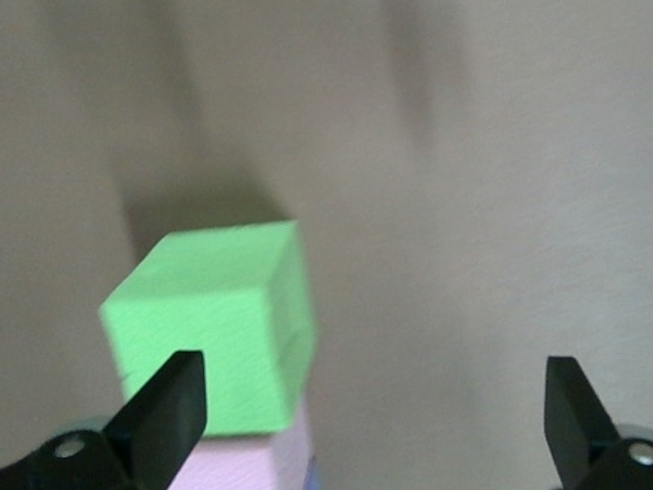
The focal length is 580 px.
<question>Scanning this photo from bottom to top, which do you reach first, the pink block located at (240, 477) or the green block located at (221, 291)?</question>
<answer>The pink block.</answer>
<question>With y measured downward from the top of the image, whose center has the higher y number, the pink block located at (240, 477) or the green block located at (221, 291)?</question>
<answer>The pink block.</answer>
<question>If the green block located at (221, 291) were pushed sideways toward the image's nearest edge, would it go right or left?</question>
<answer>Left.</answer>
